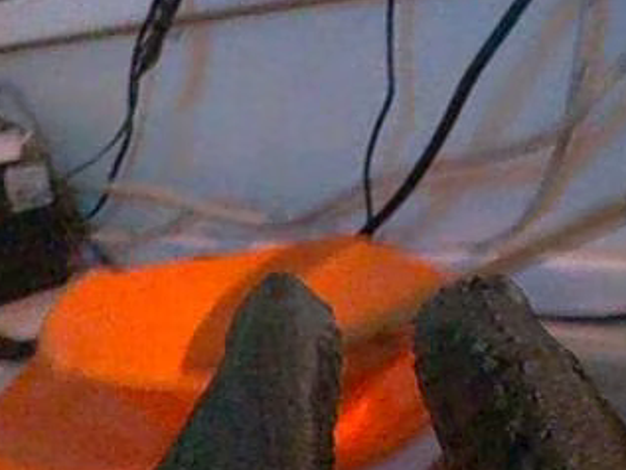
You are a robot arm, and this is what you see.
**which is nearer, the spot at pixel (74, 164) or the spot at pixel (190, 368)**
The spot at pixel (190, 368)

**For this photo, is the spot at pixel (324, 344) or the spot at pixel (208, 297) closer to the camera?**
The spot at pixel (324, 344)

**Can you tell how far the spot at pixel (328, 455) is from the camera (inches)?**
2.8 in

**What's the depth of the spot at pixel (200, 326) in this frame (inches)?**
16.7 in

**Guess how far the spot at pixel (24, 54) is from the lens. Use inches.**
26.8 in

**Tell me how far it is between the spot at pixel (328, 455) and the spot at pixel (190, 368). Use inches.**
13.6 in

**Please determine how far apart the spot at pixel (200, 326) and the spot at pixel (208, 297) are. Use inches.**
0.7 in

